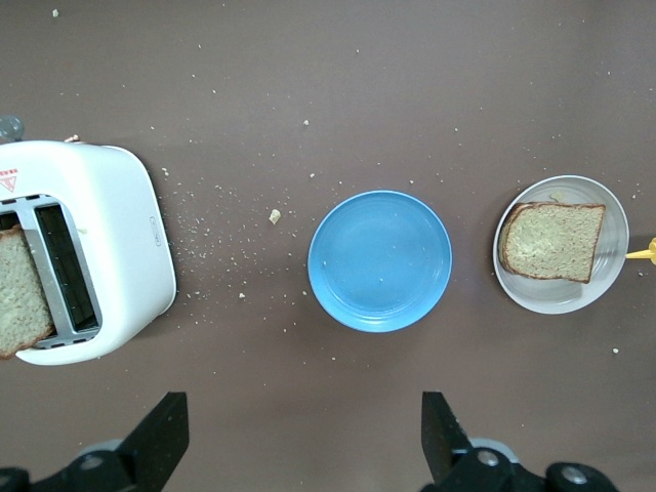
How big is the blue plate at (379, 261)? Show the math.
Actual span ≈ 19.7 cm
Edge pixels: (309, 261), (451, 261)
Span in pixels = 451 − 309 = 142 px
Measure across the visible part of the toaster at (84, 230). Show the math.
Actual span ≈ 21.0 cm
Edge pixels: (73, 144), (101, 355)
Span in pixels = √((101 − 73)² + (355 − 144)²) = 213 px
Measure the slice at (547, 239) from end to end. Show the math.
Actual span ≈ 14.1 cm
Edge pixels: (500, 235), (596, 244)
Span in pixels = √((596 − 500)² + (244 − 235)²) = 96 px
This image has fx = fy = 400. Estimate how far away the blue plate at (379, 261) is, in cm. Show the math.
Depth = focal length × actual span ÷ span in pixels = 400 × 19.7 ÷ 142 = 55.5 cm
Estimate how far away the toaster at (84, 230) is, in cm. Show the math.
Depth = focal length × actual span ÷ span in pixels = 400 × 21.0 ÷ 213 = 39.4 cm
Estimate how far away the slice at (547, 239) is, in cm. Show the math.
Depth = focal length × actual span ÷ span in pixels = 400 × 14.1 ÷ 96 = 58.8 cm
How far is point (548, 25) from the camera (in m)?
0.521
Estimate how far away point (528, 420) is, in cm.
62.6
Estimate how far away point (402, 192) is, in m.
0.549
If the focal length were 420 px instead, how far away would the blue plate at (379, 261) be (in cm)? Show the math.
Depth = focal length × actual span ÷ span in pixels = 420 × 19.7 ÷ 142 = 58.3 cm
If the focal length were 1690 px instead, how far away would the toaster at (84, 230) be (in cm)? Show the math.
Depth = focal length × actual span ÷ span in pixels = 1690 × 21.0 ÷ 213 = 166.6 cm
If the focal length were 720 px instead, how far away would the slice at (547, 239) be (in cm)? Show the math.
Depth = focal length × actual span ÷ span in pixels = 720 × 14.1 ÷ 96 = 105.8 cm
